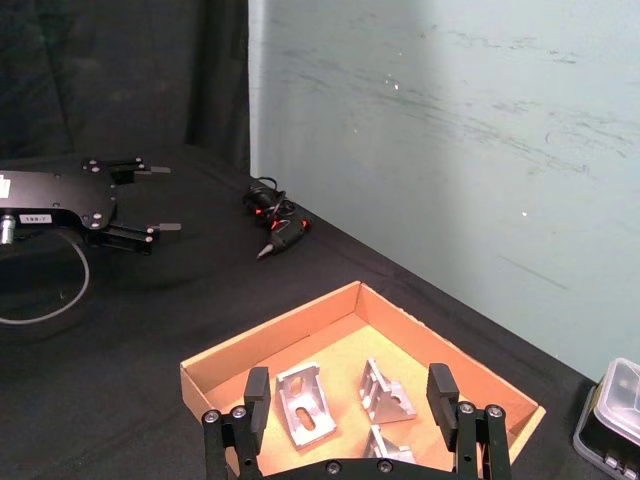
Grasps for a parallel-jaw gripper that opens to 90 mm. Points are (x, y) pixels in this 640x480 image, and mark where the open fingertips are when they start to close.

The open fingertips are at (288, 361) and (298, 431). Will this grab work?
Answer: Yes

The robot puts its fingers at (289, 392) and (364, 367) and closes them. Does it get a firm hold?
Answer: No

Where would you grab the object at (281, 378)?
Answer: [[255, 411], [340, 385]]

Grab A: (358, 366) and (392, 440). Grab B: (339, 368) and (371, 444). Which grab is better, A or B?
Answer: A

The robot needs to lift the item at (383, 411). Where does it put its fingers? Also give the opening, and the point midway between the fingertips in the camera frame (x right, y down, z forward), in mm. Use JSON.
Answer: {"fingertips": [[361, 367], [401, 435]], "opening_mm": 67, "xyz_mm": [50, 129, 320]}

